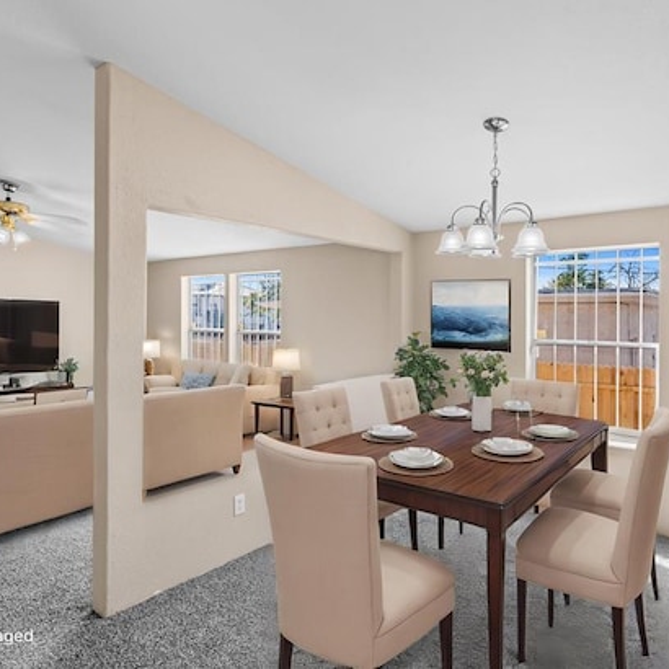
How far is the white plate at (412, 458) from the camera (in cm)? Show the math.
Edges: (388, 458), (443, 458)
True span ≈ 24.1 cm
Span in pixels = 443 - 388 = 55 px
Focal length ≈ 500 px
Distance from the camera = focal length × true span / span in pixels = 500 × 24.1 / 55 = 219.1 cm
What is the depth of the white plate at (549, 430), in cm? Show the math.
Edges: (528, 429), (575, 432)
True span ≈ 25.7 cm
Span in pixels = √((575 - 528)² + (432 - 429)²) = 47 px
Distance from the camera = focal length × true span / span in pixels = 500 × 25.7 / 47 = 273.4 cm
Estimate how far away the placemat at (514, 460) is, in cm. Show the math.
Edges: (471, 452), (544, 456)
True span ≈ 33.5 cm
Span in pixels = √((544 - 471)² + (456 - 452)²) = 73 px
Distance from the camera = focal length × true span / span in pixels = 500 × 33.5 / 73 = 229.5 cm
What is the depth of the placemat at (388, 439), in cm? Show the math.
Edges: (361, 437), (416, 437)
True span ≈ 28.9 cm
Span in pixels = 416 - 361 = 55 px
Distance from the camera = focal length × true span / span in pixels = 500 × 28.9 / 55 = 262.7 cm
